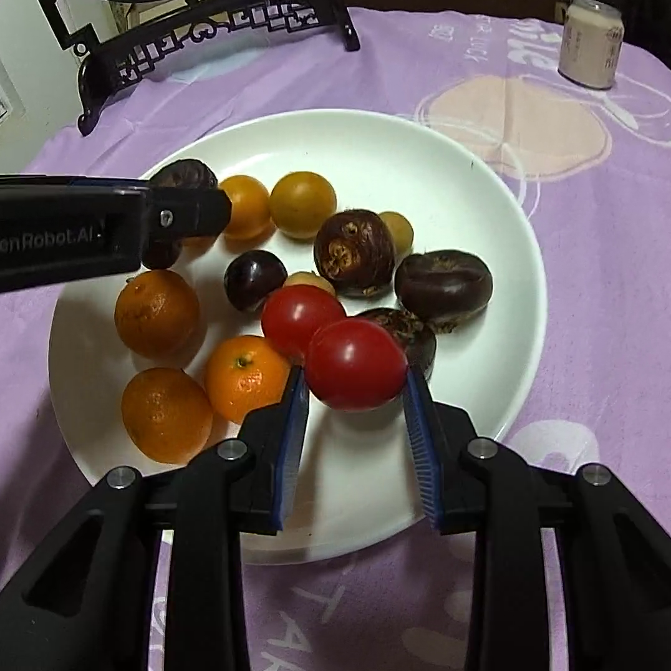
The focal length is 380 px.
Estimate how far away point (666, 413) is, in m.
0.131
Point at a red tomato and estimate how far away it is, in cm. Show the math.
Location: (355, 363)
Endpoints: (305, 364), (407, 364)
Size in pixels = 407 - 305 = 102 px
Physical size ~ 3.1 cm
Depth = focal length * physical size / size in pixels = 380 * 3.1 / 102 = 11.5 cm
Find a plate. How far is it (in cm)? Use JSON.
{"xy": [355, 496], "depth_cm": 12.6}
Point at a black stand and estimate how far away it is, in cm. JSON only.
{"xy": [307, 0], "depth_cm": 40.0}
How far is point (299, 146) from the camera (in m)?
0.248
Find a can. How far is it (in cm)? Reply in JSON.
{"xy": [594, 28], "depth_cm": 25.7}
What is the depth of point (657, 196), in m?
0.206
